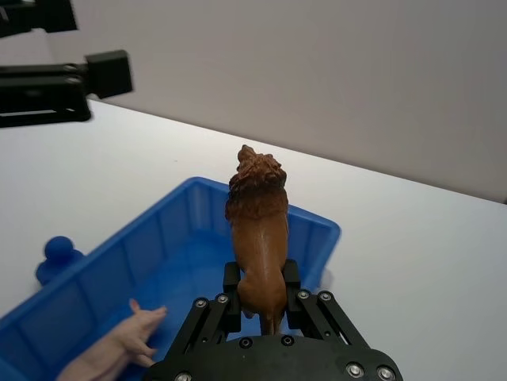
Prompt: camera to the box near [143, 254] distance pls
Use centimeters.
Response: About 30.6 cm from the camera.

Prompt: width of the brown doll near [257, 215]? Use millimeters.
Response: I'd say 29 mm.

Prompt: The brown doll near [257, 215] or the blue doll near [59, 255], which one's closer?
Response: The brown doll is closer to the camera.

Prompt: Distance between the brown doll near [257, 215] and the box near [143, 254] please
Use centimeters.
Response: Estimated: 18.8 cm.

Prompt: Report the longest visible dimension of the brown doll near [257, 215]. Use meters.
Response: I'd say 0.080 m.

